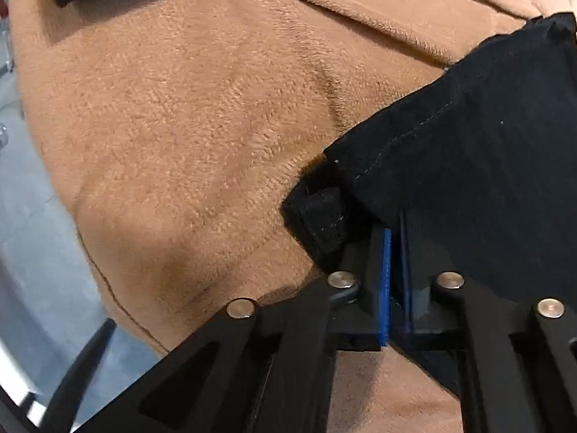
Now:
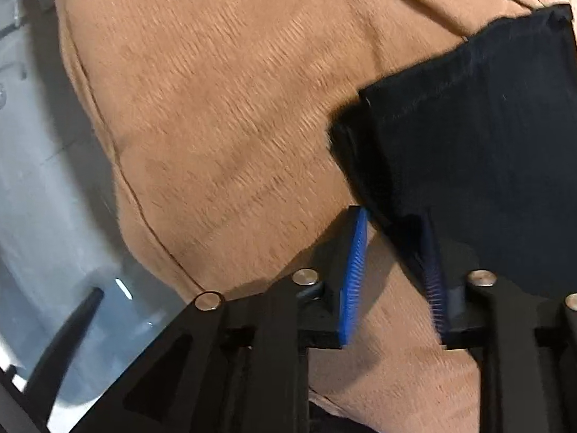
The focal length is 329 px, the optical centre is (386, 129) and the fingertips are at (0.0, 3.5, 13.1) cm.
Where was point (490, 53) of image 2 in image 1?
[480, 75]
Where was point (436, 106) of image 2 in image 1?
[416, 146]
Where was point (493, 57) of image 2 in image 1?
[484, 78]
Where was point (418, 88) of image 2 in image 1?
[390, 134]
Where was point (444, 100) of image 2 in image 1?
[425, 138]
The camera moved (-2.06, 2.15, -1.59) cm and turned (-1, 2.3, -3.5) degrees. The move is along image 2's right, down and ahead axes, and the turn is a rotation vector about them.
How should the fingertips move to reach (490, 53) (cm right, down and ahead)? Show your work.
In image 1: (480, 75)
Lens distortion: too large to triangulate
Depth by eye ≈ 17.8 cm
Right of the camera ≈ 5.9 cm
Down from the camera ≈ -4.3 cm
From the fingertips = (right, down, depth) − fingertips = (5.9, -4.3, 17.8) − (0.0, 3.5, 13.1) = (5.9, -7.8, 4.7) cm
If I closed now, would that point be between the fingertips? no
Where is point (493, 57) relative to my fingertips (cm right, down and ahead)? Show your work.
In image 1: (484, 78)
Lens distortion: too large to triangulate
Depth by eye ≈ 18.0 cm
Right of the camera ≈ 6.2 cm
Down from the camera ≈ -4.2 cm
From the fingertips = (right, down, depth) − fingertips = (6.2, -4.2, 18.0) − (0.0, 3.5, 13.1) = (6.2, -7.7, 4.9) cm
If I closed now, would that point be between the fingertips? no
